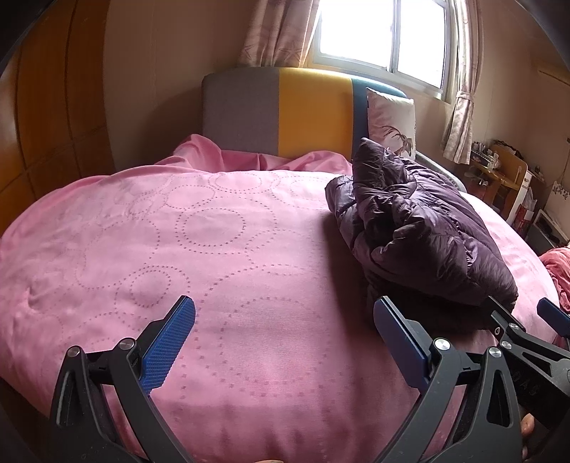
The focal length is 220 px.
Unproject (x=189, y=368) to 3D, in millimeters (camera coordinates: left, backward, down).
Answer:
(85, -158, 116)

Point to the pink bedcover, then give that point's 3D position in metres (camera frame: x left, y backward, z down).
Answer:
[178, 249], at (0.152, -0.290, 0.016)

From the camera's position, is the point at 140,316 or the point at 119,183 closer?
the point at 140,316

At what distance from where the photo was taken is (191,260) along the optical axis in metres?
0.272

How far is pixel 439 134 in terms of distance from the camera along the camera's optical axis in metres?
1.314

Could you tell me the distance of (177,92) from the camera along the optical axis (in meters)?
1.009

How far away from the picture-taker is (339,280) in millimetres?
258

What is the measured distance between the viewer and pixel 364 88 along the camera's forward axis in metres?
0.917

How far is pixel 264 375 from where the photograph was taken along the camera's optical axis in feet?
0.529

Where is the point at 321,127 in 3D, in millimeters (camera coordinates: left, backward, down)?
(-190, -1002, -562)

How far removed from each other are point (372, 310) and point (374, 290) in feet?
0.068

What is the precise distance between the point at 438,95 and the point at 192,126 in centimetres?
191.1

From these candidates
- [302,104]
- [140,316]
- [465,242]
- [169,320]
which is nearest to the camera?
[169,320]

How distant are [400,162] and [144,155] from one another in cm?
152.2

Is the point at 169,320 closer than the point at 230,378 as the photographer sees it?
Yes

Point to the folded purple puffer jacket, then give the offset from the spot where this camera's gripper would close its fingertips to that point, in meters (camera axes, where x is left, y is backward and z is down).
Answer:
(420,228), offset (-0.103, -0.011, -0.042)

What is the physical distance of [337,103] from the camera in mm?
951

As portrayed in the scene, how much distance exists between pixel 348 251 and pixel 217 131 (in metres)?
0.944

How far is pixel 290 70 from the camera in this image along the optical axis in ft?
2.881
